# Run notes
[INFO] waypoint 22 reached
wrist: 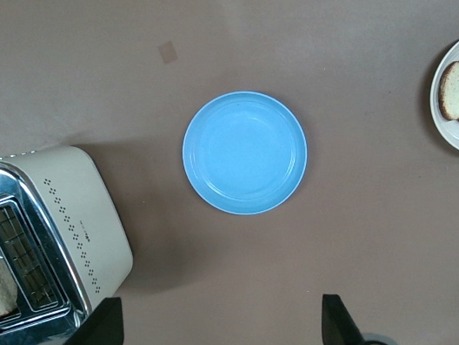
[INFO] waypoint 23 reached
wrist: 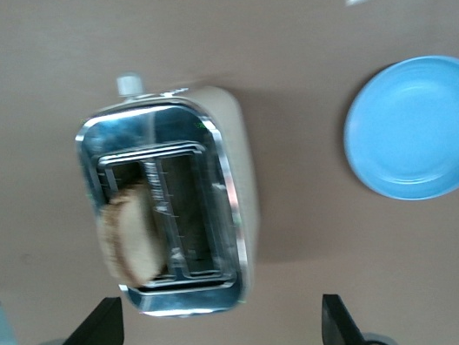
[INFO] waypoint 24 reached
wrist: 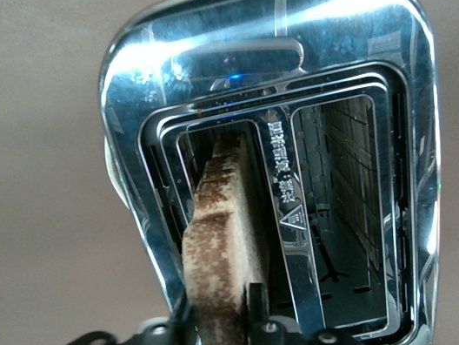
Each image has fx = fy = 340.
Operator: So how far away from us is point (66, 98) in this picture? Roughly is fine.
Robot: 32 centimetres
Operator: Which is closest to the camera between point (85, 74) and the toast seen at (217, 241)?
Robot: The toast seen at (217, 241)
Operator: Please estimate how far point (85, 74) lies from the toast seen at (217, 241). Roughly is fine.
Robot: 25 centimetres
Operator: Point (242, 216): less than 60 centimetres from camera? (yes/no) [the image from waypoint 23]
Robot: Yes
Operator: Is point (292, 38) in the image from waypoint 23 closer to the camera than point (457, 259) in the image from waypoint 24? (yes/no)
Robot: No
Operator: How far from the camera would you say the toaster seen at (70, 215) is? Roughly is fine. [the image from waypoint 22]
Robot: 45 centimetres
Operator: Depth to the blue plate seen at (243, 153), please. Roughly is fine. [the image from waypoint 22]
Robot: 55 centimetres
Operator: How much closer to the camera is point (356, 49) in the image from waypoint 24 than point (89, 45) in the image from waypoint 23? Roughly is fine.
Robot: 35 centimetres
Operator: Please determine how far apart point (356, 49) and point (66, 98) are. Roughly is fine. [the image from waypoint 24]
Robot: 28 centimetres
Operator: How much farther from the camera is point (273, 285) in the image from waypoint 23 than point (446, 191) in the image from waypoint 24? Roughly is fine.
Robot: 22 centimetres
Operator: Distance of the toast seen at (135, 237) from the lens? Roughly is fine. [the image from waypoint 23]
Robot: 34 centimetres
